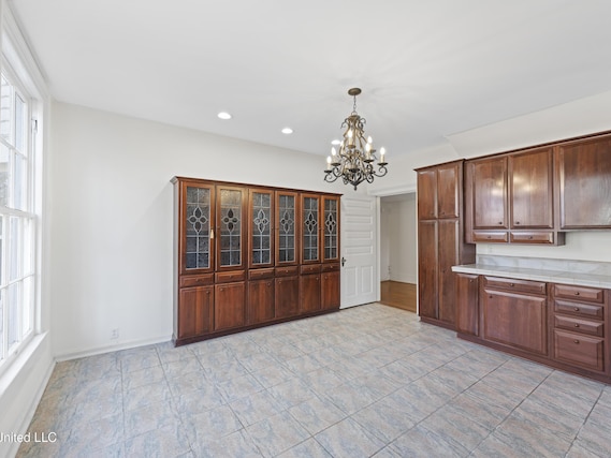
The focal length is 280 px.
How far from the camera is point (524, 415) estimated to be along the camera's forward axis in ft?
7.13

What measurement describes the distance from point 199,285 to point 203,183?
1304 mm

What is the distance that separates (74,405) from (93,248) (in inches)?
65.8

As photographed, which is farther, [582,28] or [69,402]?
[69,402]

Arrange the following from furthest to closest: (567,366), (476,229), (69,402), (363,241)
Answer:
1. (363,241)
2. (476,229)
3. (567,366)
4. (69,402)

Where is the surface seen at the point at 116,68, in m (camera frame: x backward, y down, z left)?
(-2.49, -1.41, 1.66)

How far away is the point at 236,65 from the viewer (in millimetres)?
2448

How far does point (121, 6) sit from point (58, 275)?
279cm

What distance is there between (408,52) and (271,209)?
2.67 metres

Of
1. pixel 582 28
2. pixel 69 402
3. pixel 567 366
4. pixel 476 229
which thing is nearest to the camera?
pixel 582 28

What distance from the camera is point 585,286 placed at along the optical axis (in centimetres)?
277

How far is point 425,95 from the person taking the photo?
2950mm

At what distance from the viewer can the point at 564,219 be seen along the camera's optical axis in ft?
10.2

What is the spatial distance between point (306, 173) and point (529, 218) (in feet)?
10.8

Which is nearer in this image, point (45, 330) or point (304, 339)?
point (45, 330)

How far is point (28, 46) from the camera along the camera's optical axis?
2.18 metres

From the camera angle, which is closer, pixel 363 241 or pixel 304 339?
pixel 304 339

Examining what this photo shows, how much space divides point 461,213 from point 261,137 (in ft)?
10.2

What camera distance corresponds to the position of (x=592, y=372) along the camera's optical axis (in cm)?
270

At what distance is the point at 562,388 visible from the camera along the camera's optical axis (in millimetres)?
2558

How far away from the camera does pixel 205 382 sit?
2678 mm

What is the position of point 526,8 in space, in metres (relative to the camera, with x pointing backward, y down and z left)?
(-1.80, -1.41, -1.41)

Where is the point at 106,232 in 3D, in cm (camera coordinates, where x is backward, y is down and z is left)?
(-336, 4, 236)
